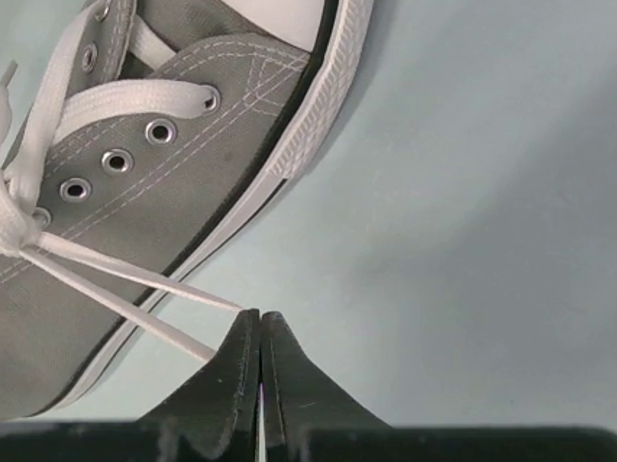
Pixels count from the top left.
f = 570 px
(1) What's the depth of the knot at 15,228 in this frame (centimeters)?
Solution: 15.6 centimeters
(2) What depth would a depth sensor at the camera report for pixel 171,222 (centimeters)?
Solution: 18.9 centimeters
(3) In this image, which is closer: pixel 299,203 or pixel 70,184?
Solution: pixel 70,184
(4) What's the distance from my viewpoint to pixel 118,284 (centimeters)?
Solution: 19.6 centimeters
